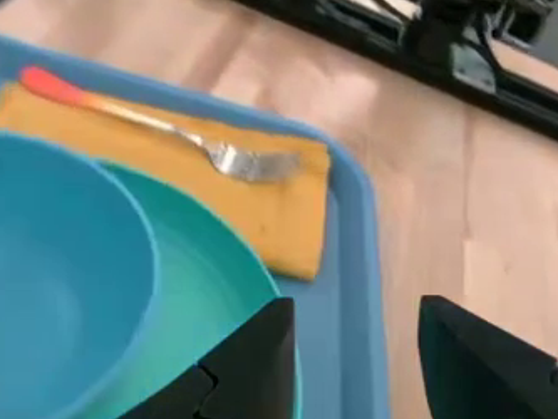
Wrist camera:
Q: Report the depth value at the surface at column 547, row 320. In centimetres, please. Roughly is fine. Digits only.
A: 40
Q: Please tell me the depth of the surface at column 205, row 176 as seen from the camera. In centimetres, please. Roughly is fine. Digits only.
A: 38
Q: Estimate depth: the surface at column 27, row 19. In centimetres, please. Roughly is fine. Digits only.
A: 45
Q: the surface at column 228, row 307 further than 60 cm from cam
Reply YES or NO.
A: NO.
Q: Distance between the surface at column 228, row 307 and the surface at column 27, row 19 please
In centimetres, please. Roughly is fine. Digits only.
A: 31
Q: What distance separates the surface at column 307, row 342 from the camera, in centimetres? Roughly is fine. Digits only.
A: 32
